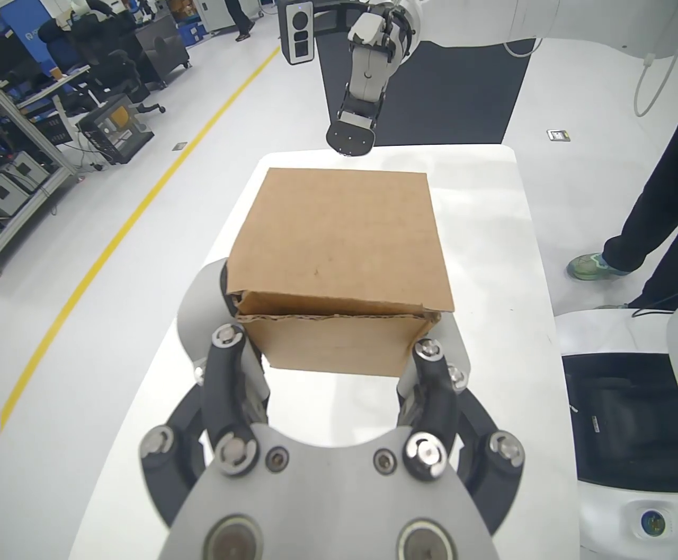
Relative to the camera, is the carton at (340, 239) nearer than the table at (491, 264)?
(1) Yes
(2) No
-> 1
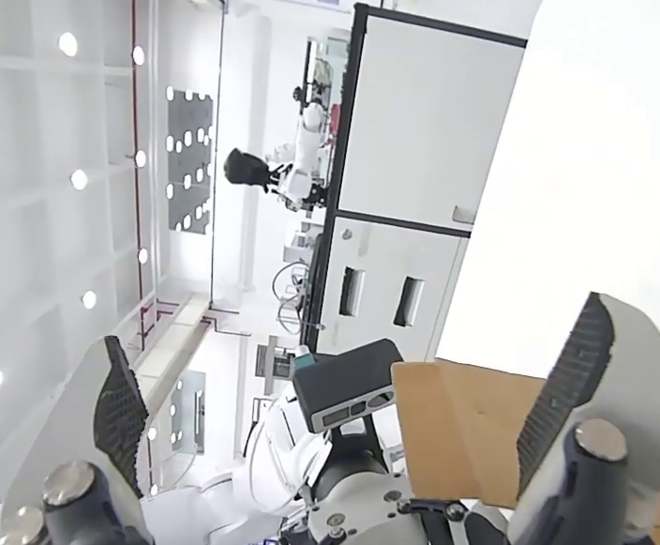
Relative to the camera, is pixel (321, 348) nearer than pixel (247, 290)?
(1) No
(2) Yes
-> 2
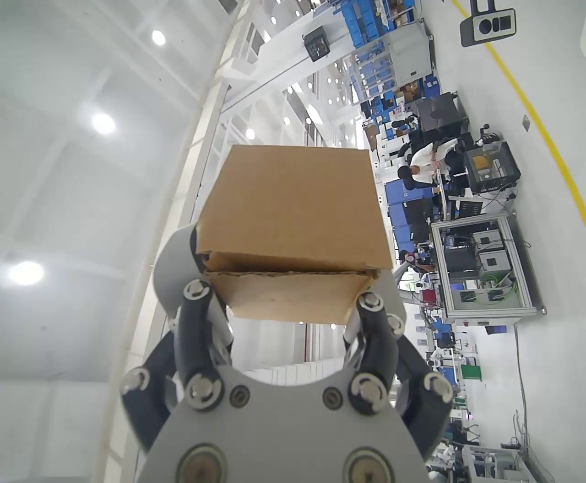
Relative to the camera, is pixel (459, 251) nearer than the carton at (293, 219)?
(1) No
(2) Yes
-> 1
